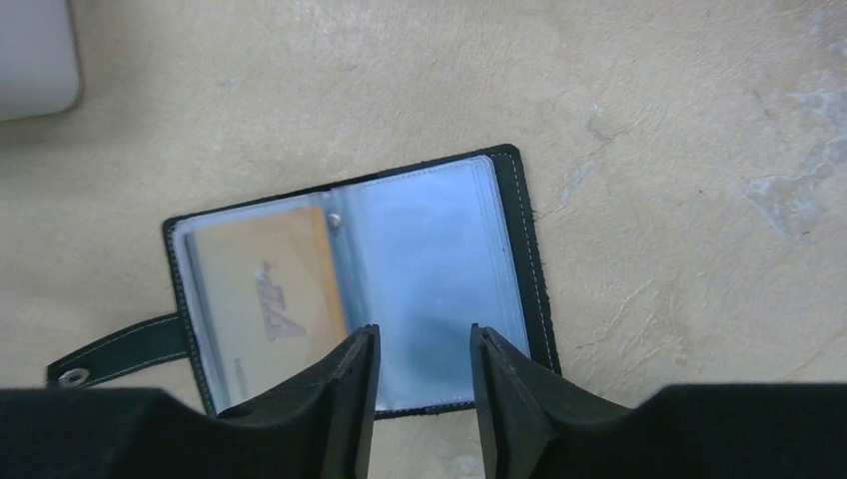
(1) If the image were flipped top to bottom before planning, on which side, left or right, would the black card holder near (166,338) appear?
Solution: Left.
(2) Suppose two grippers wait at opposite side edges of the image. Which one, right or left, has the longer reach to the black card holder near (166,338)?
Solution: Right.
